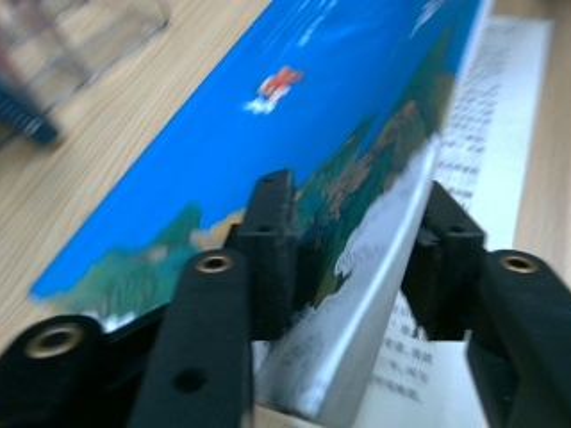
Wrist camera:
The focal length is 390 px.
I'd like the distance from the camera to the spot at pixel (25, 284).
19.5cm from the camera.

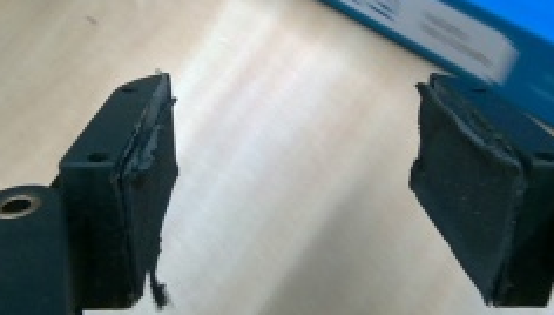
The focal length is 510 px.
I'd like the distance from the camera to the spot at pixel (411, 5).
15.2cm from the camera.

